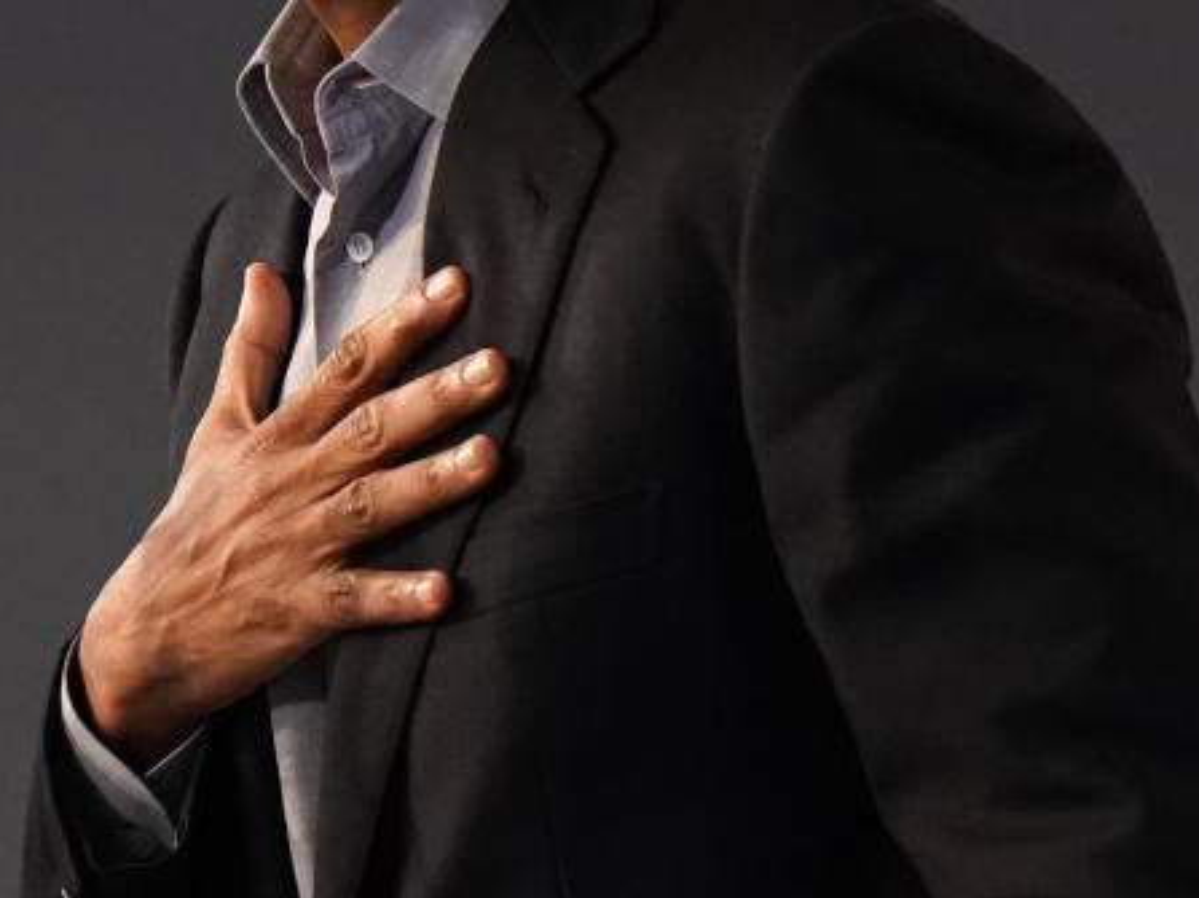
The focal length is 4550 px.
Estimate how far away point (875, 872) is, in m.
1.47
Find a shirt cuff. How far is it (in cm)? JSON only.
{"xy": [124, 789], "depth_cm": 162.6}
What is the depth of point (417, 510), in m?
1.51
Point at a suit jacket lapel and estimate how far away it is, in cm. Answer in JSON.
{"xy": [245, 722], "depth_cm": 161.2}
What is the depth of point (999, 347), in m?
1.42
